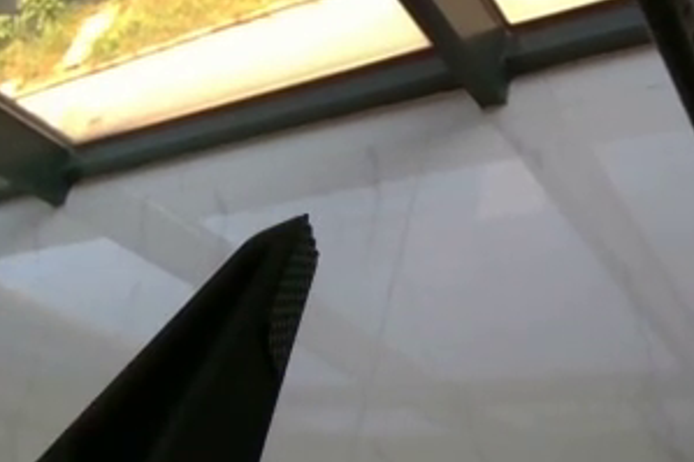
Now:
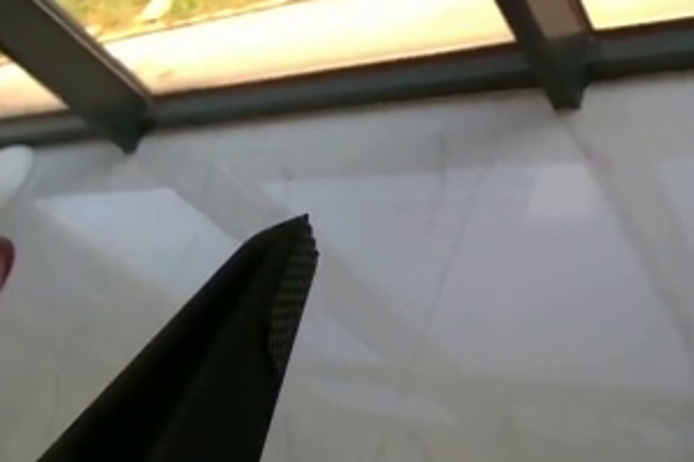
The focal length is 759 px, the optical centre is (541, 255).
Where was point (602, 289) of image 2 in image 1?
[549, 281]
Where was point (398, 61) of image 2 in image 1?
[320, 79]
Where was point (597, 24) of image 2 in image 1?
[512, 18]
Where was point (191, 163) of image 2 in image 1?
[124, 208]
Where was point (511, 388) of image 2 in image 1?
[471, 393]
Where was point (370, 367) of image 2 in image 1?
[328, 391]
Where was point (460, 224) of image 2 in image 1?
[402, 235]
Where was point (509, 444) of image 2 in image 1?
[475, 449]
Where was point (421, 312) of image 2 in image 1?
[372, 328]
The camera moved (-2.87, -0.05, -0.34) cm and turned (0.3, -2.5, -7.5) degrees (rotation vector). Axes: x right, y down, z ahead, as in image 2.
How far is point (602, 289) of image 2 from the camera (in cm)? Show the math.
Match in image 1: (549, 281)
Lens distortion: small
Without the rotation = (549, 281) rotated by (-0.3, 2.5, 7.5) degrees = (578, 288)
Disparity in x = 578 - 602 = -24 px
Pixels from centre = 578 - 541 = 37 px
Depth = (focal length · move right - pixels from centre · move ahead) / disparity = (759 · (-2.87) - 37 · (-0.34)) / (-24) = (-2178.33 - (-12.58)) / (-24) = -2165.75 / (-24) = 90.2 cm
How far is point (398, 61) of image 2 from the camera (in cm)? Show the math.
Match in image 1: (320, 79)
Lens distortion: small
Without the rotation = (320, 79) rotated by (-0.3, 2.5, 7.5) degrees = (380, 60)
Disparity in x = 380 - 398 = -18 px
Pixels from centre = 380 - 541 = -161 px
Depth = (focal length · move right - pixels from centre · move ahead) / disparity = (759 · (-2.87) - (-161) · (-0.34)) / (-18) = (-2178.33 - 54.74) / (-18) = -2233.07 / (-18) = 124.1 cm
